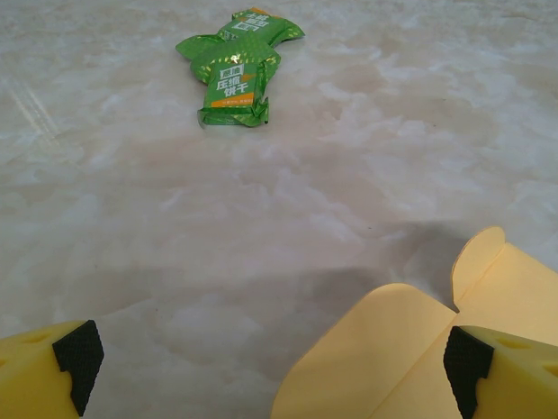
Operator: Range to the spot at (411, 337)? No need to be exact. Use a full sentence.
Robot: The spot at (411, 337) has a depth from the camera of 13 centimeters.
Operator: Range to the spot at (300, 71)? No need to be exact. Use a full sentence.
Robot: The spot at (300, 71) has a depth from the camera of 27 centimeters.
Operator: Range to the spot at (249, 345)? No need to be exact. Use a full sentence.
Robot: The spot at (249, 345) has a depth from the camera of 15 centimeters.
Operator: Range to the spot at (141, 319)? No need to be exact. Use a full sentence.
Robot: The spot at (141, 319) has a depth from the camera of 15 centimeters.
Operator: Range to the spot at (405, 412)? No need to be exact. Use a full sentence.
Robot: The spot at (405, 412) has a depth from the camera of 12 centimeters.
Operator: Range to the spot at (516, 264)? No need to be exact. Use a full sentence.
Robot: The spot at (516, 264) has a depth from the camera of 15 centimeters.
